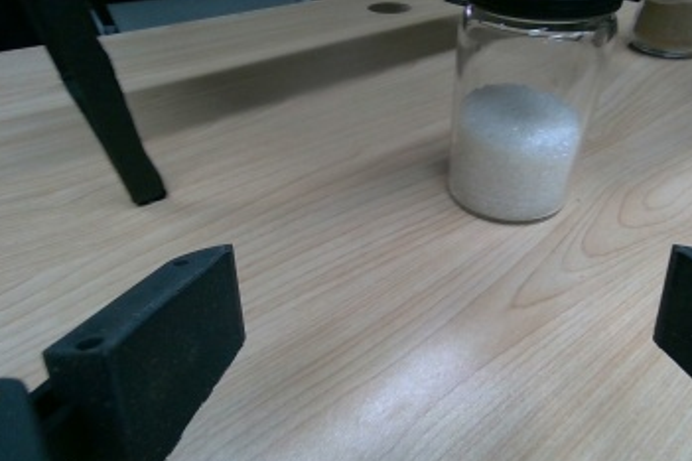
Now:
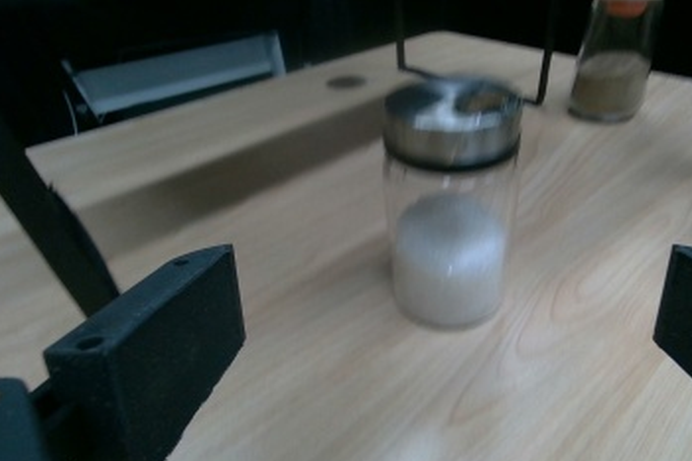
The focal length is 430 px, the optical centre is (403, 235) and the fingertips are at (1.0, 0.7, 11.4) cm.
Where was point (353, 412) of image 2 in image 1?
[406, 289]
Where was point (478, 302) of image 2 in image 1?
[543, 196]
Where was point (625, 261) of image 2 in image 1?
out of view
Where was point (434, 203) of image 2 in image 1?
[502, 91]
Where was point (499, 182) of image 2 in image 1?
[582, 62]
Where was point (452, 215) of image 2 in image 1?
[523, 102]
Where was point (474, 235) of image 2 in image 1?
[547, 120]
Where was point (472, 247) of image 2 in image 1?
[544, 131]
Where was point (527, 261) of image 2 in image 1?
[589, 171]
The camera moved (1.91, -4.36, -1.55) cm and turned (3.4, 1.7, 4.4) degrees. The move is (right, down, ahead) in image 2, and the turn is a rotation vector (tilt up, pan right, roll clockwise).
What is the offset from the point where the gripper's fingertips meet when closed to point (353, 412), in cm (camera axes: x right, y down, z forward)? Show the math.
In image 1: (406, 289)
Lens distortion: small
Corrected for the turn = (406, 289) rotated by (-3.4, -1.7, -4.4) degrees = (398, 315)
Shift in y = 315 - 412 = -97 px
Pixels from centre = 315 - 235 = 80 px
Depth = (focal length · move down - pixels from centre · move ahead) / shift = (430 · (-4.36) - 80 · (-1.55)) / (-97) = (-1874.8 - (-124)) / (-97) = -1750.8 / (-97) = 18.0 cm
Right of the camera = (x - centre x) · depth / focal length = (353 - 403) · 18.0 / 430 = -2.1 cm
Down from the camera = (y - centre y) · depth / focal length = (412 - 235) · 18.0 / 430 = 7.4 cm
Offset = (right, down, depth) - fingertips = (-2.1, 7.4, 18.0) - (1.0, 0.7, 11.4) = (-3.1, 6.7, 6.6) cm
Would the fingertips close on that exact spot? no
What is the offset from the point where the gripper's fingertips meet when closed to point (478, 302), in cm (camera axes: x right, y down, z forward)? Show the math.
In image 1: (543, 196)
Lens distortion: small
Corrected for the turn = (543, 196) rotated by (-3.4, -1.7, -4.4) degrees = (526, 212)
Shift in y = 212 - 302 = -90 px
Pixels from centre = 212 - 235 = -23 px
Depth = (focal length · move down - pixels from centre · move ahead) / shift = (430 · (-4.36) - (-23) · (-1.55)) / (-90) = (-1874.8 - 35.65) / (-90) = -1910.45 / (-90) = 21.2 cm
Right of the camera = (x - centre x) · depth / focal length = (478 - 403) · 21.2 / 430 = 3.7 cm
Down from the camera = (y - centre y) · depth / focal length = (302 - 235) · 21.2 / 430 = 3.3 cm
Offset = (right, down, depth) - fingertips = (3.7, 3.3, 21.2) - (1.0, 0.7, 11.4) = (2.7, 2.6, 9.8) cm
Would the fingertips close on that exact spot? no
